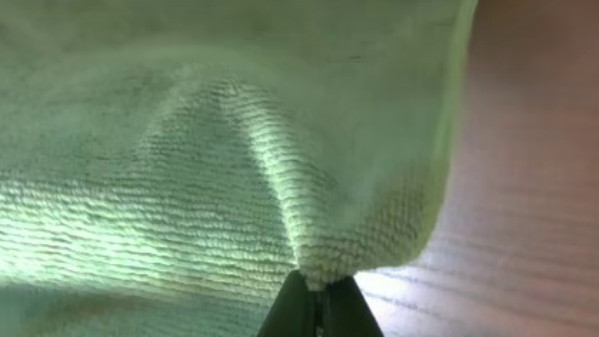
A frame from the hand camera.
In this photo, does the spot at [372, 64] lie less than 74 mm from the point the shot was taken from?
1. No 2. Yes
-> 1
Let me know the depth of the spot at [539, 33].
1. 259 mm 2. 149 mm 3. 86 mm 4. 450 mm
-> 2
At what distance from the camera does the spot at [69, 294] appear?
1. 289 mm 2. 585 mm 3. 143 mm 4. 1183 mm
-> 3
Which one's nearer, the spot at [209, 34] or the spot at [310, 174]?
1. the spot at [310, 174] 2. the spot at [209, 34]
-> 1
what depth is the spot at [213, 33] at
1. 86 mm 2. 187 mm
-> 2
How far back from the lens is the spot at [478, 200]?
1. 95 mm 2. 180 mm
-> 2
Using depth, how far is the spot at [478, 200] from the spot at [372, 64]?
1. 70 mm 2. 147 mm
-> 1
